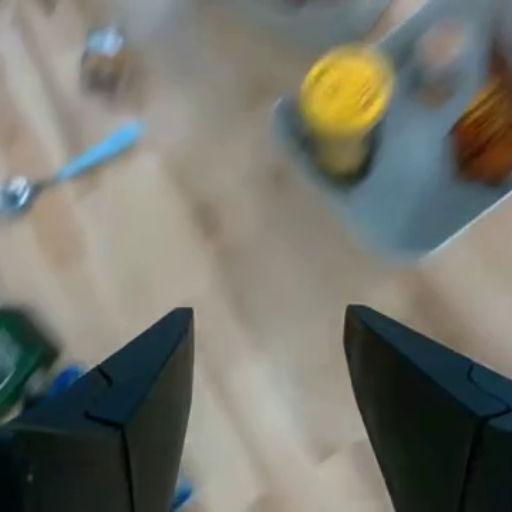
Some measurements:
Using the camera on the wrist, should the hand be nudged up or down to point right at the yellow-lidded jar? Up.
Is the yellow-lidded jar to the gripper's left or to its right? Right.
Quick check: fingertips to the yellow-lidded jar, along the approach axis, how far? 17.9 cm.
